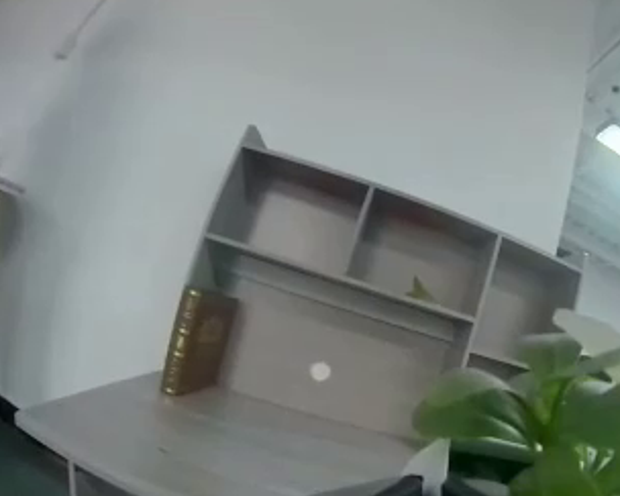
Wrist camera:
Prompt: How do the point at (496, 274) and the point at (384, 121) compare, which is closer to the camera?
Response: the point at (496, 274)

Prompt: depth check: the point at (535, 433) beyond the point at (339, 378)?
Response: nope

Prompt: Farther one, the point at (388, 256) or the point at (512, 435)?
Response: the point at (388, 256)

